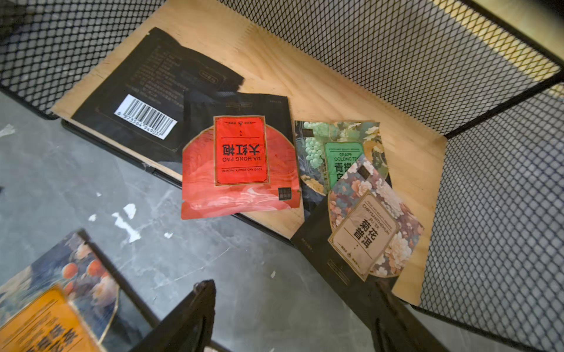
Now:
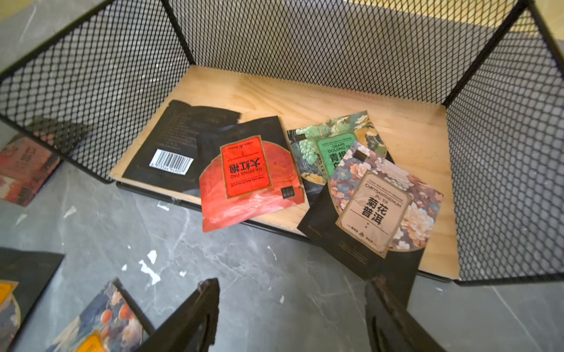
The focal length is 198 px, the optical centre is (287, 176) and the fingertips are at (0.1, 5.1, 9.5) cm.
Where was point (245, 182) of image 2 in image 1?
[239, 170]
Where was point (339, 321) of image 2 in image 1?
[322, 299]
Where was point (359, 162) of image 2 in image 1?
[362, 179]
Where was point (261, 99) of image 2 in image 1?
[270, 67]
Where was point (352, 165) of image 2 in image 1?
[354, 180]
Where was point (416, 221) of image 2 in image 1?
[398, 250]
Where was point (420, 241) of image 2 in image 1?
[396, 269]
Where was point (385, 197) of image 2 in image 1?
[378, 222]
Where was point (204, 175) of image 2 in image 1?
[189, 148]
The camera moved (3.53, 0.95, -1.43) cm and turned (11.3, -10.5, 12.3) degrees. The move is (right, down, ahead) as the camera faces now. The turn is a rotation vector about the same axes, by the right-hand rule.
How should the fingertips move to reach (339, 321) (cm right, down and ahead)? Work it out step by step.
In image 1: (322, 299)
Lens distortion: small
Without the rotation = (322, 299) rotated by (-11.3, 10.5, -12.3) degrees = (408, 355)
Disparity in x = 408 - 339 = 69 px
Pixels from centre = 408 - 287 = 121 px
Depth = (focal length · move right - pixels from centre · move ahead) / disparity = (198 · 3.53 - 121 · (-1.43)) / 69 = (698.94 - (-173.03)) / 69 = 871.97 / 69 = 12.6 cm
Right of the camera ≈ 3.3 cm
Down from the camera ≈ 8.6 cm
Offset = (right, down, depth) - fingertips = (3.3, 8.6, 12.6) - (0.1, 5.1, 9.5) = (3.2, 3.5, 3.1) cm
Between the fingers? no
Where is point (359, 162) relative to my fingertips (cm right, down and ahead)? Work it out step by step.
In image 1: (362, 179)
Lens distortion: small
Without the rotation = (362, 179) rotated by (-11.3, 10.5, -12.3) degrees = (412, 198)
Disparity in x = 412 - 359 = 53 px
Pixels from centre = 412 - 287 = 125 px
Depth = (focal length · move right - pixels from centre · move ahead) / disparity = (198 · 3.53 - 125 · (-1.43)) / 53 = (698.94 - (-178.75)) / 53 = 877.69 / 53 = 16.6 cm
Right of the camera = (x - centre x) · depth / focal length = (359 - 287) · 16.6 / 198 = 6.0 cm
Down from the camera = (y - centre y) · depth / focal length = (162 - 176) · 16.6 / 198 = -1.2 cm
Offset = (right, down, depth) - fingertips = (6.0, -1.2, 16.6) - (0.1, 5.1, 9.5) = (5.9, -6.3, 7.1) cm
Between the fingers? no
